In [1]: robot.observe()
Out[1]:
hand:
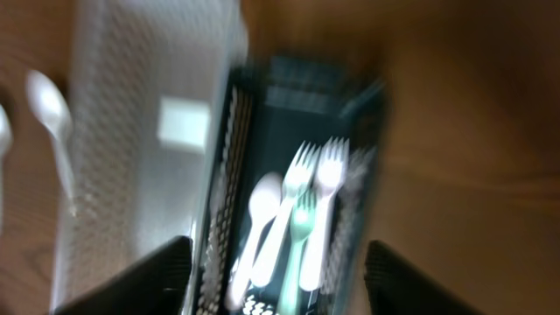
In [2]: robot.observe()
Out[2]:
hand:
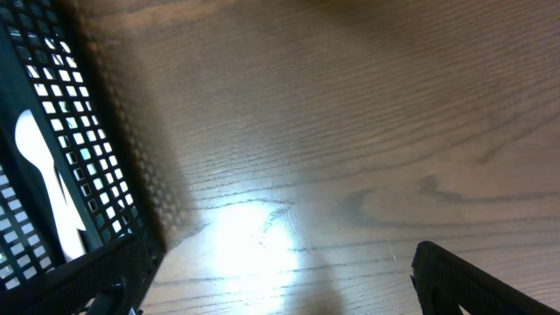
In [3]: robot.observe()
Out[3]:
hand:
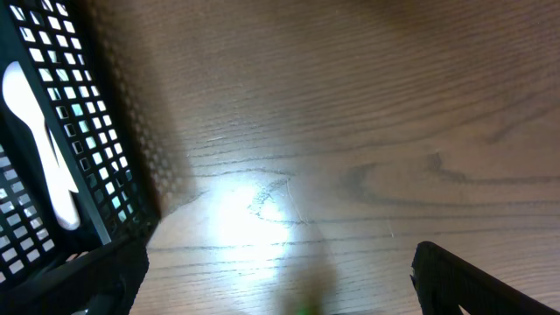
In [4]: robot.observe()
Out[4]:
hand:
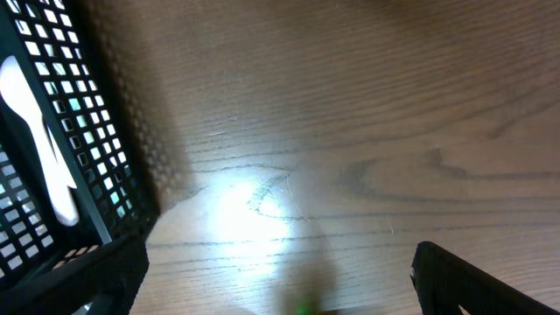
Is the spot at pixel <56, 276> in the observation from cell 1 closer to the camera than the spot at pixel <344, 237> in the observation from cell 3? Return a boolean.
False
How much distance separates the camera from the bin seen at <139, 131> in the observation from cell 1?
32.0cm.
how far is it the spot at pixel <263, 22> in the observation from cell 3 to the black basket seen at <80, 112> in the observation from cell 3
15.2cm.
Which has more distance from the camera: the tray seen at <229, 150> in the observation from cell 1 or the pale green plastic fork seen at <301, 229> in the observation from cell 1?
The pale green plastic fork.
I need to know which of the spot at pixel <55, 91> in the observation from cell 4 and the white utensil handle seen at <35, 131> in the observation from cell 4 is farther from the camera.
The white utensil handle seen at <35, 131> in the observation from cell 4.
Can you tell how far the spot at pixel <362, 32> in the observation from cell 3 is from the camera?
22.7cm.
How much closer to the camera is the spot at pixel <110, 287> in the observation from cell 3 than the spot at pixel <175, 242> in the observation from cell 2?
20.7cm.
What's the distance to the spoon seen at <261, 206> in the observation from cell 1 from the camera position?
29.7cm.
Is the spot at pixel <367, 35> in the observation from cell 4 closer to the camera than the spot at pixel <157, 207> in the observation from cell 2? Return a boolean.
True
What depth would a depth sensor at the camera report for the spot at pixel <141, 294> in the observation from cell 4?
31.3cm.
